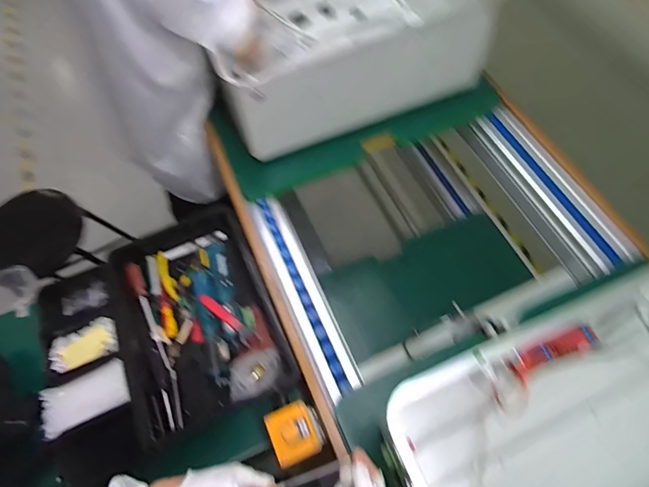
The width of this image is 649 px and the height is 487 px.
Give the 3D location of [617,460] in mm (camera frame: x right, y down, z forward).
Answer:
(442, 327, 603)

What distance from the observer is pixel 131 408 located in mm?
735

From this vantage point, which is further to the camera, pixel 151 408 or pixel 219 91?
pixel 219 91

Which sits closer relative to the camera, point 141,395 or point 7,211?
point 141,395

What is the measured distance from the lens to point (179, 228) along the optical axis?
0.928 meters

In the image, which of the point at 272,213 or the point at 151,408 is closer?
the point at 151,408

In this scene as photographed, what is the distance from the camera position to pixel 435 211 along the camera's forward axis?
48.92 inches

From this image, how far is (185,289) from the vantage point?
2.911 feet

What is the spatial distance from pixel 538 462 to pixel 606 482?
9.5 centimetres

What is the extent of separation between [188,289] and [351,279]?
0.503 m

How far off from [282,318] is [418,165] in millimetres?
684

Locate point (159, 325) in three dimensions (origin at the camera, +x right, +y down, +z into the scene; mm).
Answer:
(-354, 176, 857)

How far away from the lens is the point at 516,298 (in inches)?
32.39

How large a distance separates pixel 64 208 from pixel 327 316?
0.993m

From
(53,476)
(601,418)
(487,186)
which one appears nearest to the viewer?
(601,418)

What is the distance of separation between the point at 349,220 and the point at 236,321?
23.85 inches

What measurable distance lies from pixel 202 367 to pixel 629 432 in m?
0.735

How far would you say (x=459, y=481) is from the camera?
59.6cm

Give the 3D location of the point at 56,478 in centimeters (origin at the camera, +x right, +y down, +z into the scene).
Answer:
(-47.5, 41.7, 70.9)

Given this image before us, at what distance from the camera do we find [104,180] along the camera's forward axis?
1.923 m

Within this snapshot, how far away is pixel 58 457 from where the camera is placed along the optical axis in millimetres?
717

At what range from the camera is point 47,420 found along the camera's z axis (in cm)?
73.0

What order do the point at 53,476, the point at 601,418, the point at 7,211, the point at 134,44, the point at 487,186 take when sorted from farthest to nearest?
the point at 487,186, the point at 7,211, the point at 134,44, the point at 53,476, the point at 601,418
